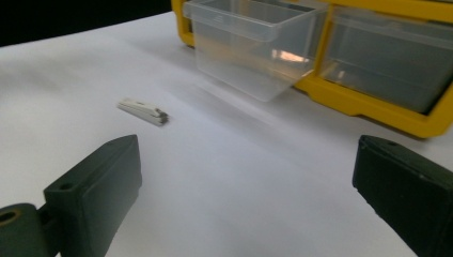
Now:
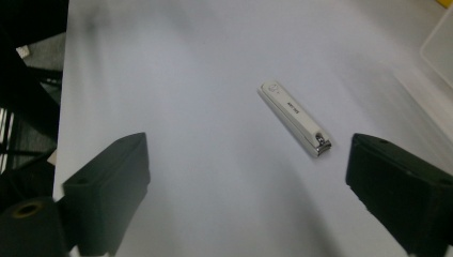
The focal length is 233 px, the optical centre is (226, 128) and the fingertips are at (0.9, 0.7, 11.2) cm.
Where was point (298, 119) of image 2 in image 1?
[144, 106]
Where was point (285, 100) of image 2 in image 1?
[135, 101]
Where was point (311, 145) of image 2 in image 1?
[154, 117]
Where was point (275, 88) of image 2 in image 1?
[127, 99]
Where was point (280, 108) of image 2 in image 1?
[132, 107]
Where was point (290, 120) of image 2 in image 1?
[139, 110]
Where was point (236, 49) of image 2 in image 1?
[97, 89]
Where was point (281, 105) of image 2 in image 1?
[132, 104]
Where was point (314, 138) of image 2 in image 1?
[155, 112]
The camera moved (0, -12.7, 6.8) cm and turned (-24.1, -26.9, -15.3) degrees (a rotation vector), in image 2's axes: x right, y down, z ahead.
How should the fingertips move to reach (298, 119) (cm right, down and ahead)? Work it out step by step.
Match in image 1: (144, 106)
Lens distortion: small
Corrected for the turn = (144, 106) rotated by (24.1, 26.9, 15.3) degrees = (278, -10)
Shift in y = -10 - 119 = -129 px
Pixels from centre = -10 - 128 = -138 px
Depth = (focal length × move down - pixels from centre × move ahead) / shift = (233 × (-12.7) - (-138) × 6.8) / (-129) = (-2959.1 - (-938.4)) / (-129) = -2020.7 / (-129) = 15.7 cm
Right of the camera = (x - centre x) × depth / focal length = (298 - 226) × 15.7 / 233 = 4.9 cm
Down from the camera = (y - centre y) × depth / focal length = (119 - 128) × 15.7 / 233 = -0.6 cm
Offset = (right, down, depth) - fingertips = (4.9, -0.6, 15.7) - (0.9, 0.7, 11.2) = (4.0, -1.3, 4.5) cm
Between the fingers? no
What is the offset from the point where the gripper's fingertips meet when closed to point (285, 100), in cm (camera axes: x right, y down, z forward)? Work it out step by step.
Match in image 1: (135, 101)
Lens distortion: small
Corrected for the turn = (135, 101) rotated by (24.1, 26.9, 15.3) degrees = (270, -17)
Shift in y = -17 - 100 = -117 px
Pixels from centre = -17 - 128 = -145 px
Depth = (focal length × move down - pixels from centre × move ahead) / shift = (233 × (-12.7) - (-145) × 6.8) / (-117) = (-2959.1 - (-986)) / (-117) = -1973.1 / (-117) = 16.9 cm
Right of the camera = (x - centre x) × depth / focal length = (285 - 226) × 16.9 / 233 = 4.3 cm
Down from the camera = (y - centre y) × depth / focal length = (100 - 128) × 16.9 / 233 = -2.0 cm
Offset = (right, down, depth) - fingertips = (4.3, -2.0, 16.9) - (0.9, 0.7, 11.2) = (3.4, -2.7, 5.7) cm
Between the fingers? no
